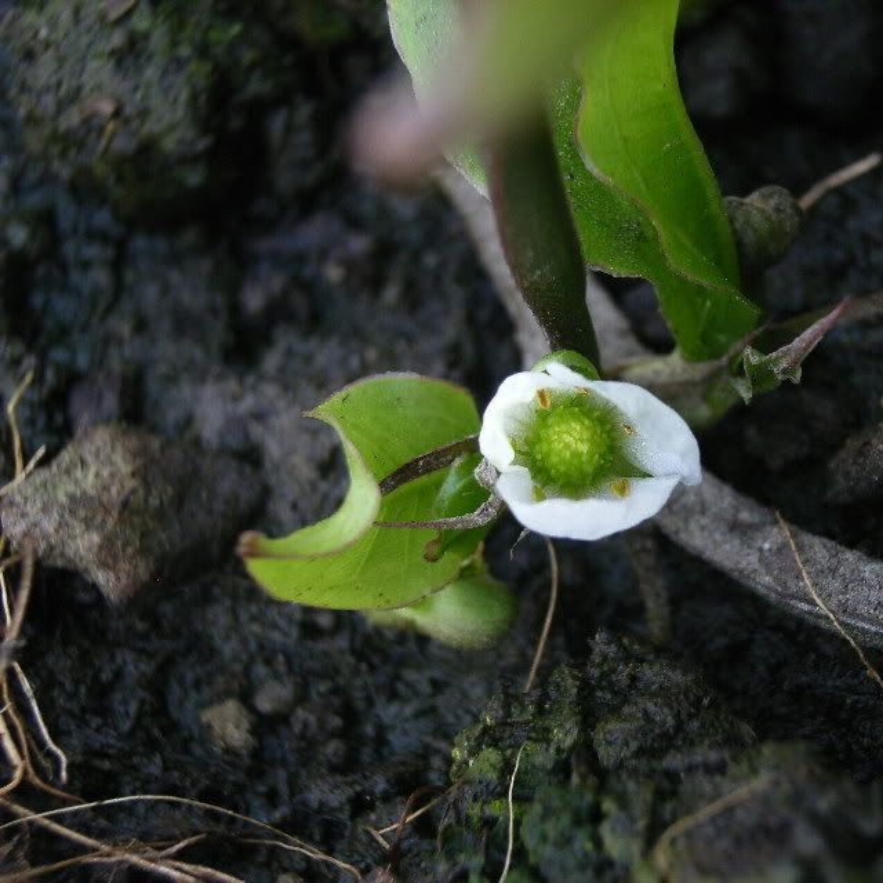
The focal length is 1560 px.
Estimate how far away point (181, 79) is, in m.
0.13
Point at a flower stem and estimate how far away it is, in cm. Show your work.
Pixel: (541, 236)
Endpoints: (513, 131), (596, 366)
Size in pixels = √((596 - 513)² + (366 - 131)²) = 249 px
Real size ≈ 1.6 cm
Depth = focal length × real size / size in pixels = 1560 × 1.6 / 249 = 10.0 cm
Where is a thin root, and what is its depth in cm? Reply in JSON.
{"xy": [842, 629], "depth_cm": 10.7}
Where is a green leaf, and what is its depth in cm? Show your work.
Pixel: (643, 246)
Endpoints: (552, 105), (729, 348)
Size in pixels = √((729 - 552)² + (348 - 105)²) = 301 px
Real size ≈ 2.2 cm
Depth = focal length × real size / size in pixels = 1560 × 2.2 / 301 = 11.4 cm
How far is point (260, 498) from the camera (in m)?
0.13
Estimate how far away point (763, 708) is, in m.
0.11
